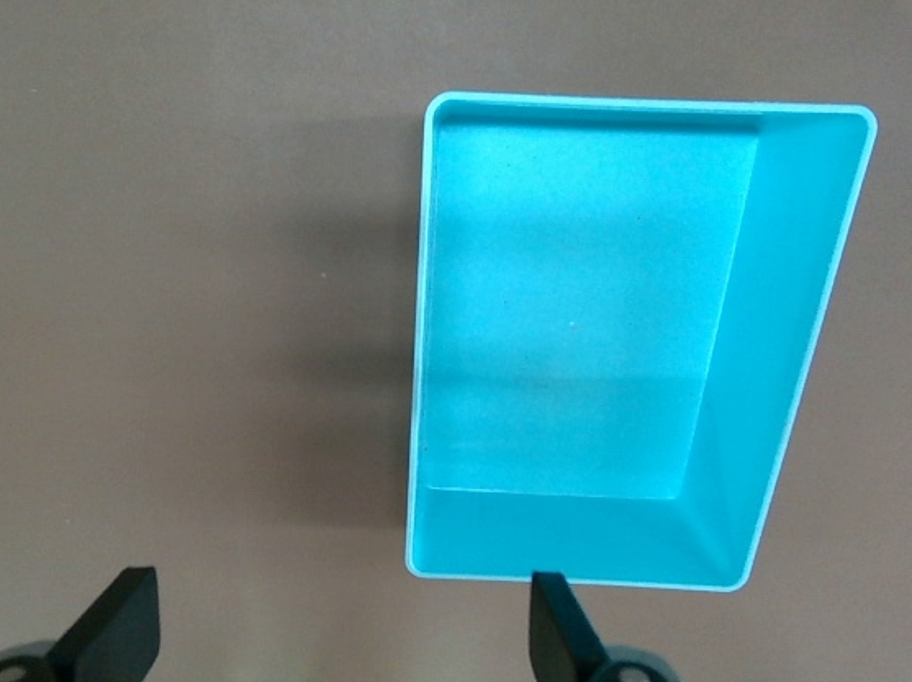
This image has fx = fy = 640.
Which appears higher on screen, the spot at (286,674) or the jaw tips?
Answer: The jaw tips.
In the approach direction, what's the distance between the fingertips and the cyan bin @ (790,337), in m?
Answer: ~0.233 meters.
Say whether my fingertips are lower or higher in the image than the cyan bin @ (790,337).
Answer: Lower.
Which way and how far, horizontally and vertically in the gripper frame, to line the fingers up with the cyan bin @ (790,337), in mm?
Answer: Right by 262 millimeters, then up by 45 millimeters.
